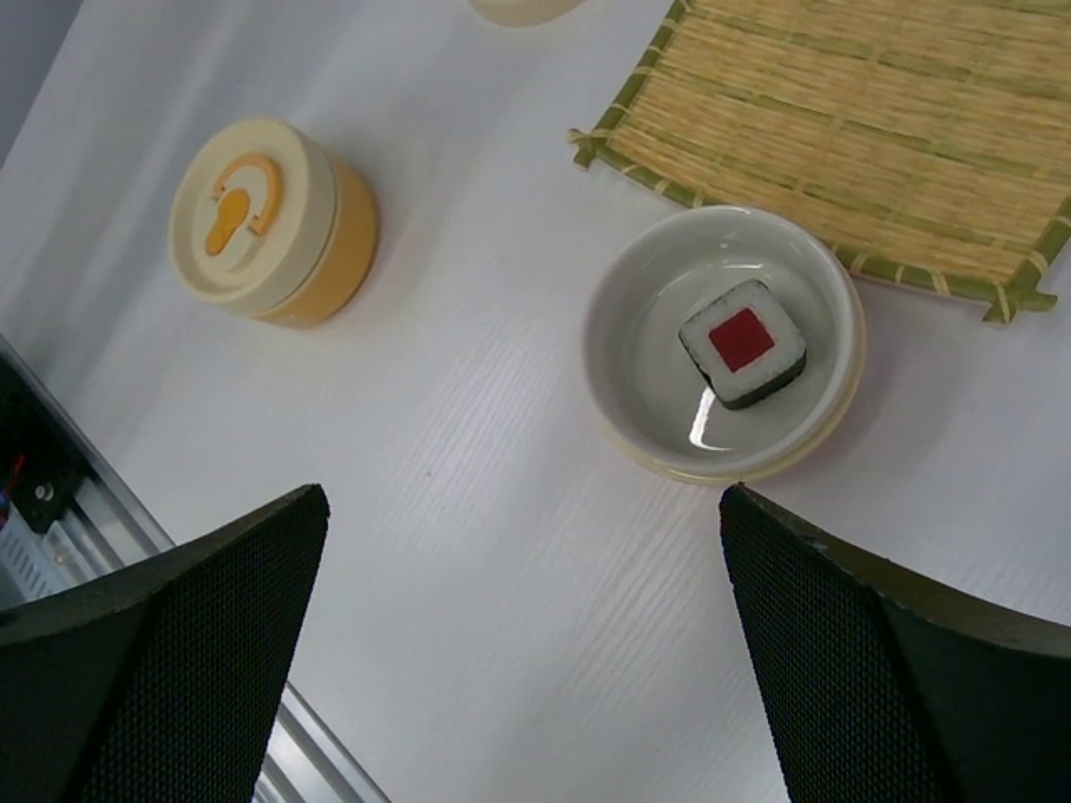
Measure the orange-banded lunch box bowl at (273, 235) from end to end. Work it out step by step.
Real size ≈ 12.9 cm
Edges: (182, 181), (365, 272)
Size in pixels = sqrt((365 - 182)^2 + (272 - 181)^2) = 204 px
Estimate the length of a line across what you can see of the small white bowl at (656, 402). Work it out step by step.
Real size ≈ 11.0 cm
Edges: (584, 344), (864, 344)
Size in pixels = 864 - 584 = 280 px
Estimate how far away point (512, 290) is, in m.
0.366
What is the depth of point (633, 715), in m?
0.303
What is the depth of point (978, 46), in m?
0.281
